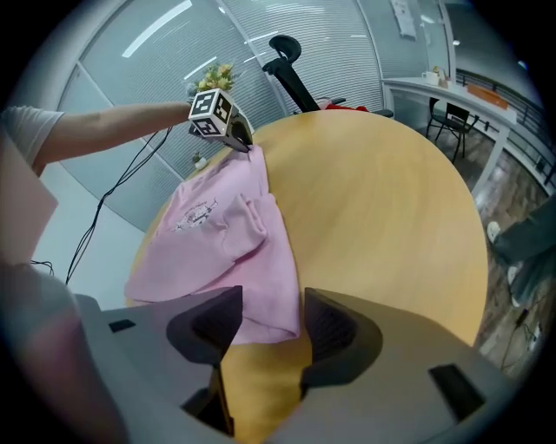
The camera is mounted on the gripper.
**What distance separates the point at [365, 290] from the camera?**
Approximately 3.6 inches.

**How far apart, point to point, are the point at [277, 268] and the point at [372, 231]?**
The distance is about 4.1 inches.

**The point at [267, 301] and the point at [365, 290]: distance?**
About 3.5 inches, straight-line.

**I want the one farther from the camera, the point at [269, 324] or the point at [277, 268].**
The point at [277, 268], by depth.

